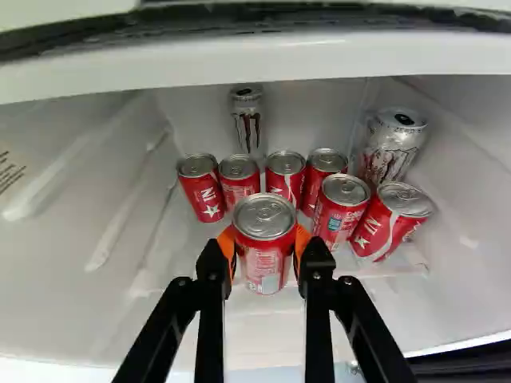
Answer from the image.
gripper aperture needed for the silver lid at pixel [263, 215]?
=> 52 mm.
